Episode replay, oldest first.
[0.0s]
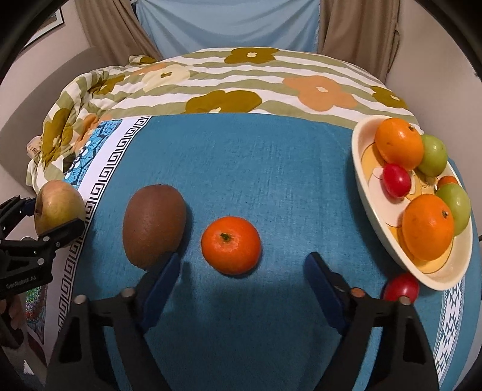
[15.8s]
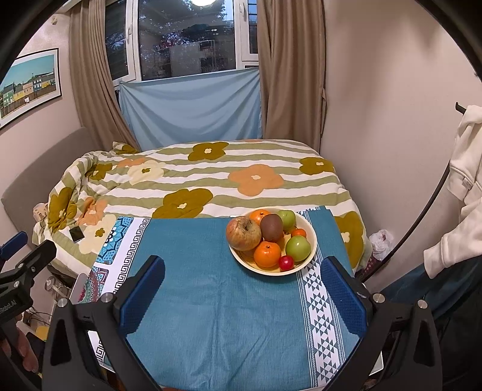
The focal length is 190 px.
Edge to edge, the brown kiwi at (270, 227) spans 0.048 m.
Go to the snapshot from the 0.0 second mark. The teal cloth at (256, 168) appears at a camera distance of 0.167 m.
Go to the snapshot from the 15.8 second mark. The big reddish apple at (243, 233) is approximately 0.072 m in width.
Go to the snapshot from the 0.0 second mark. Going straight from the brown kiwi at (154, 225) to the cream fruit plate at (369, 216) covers 0.153 m.
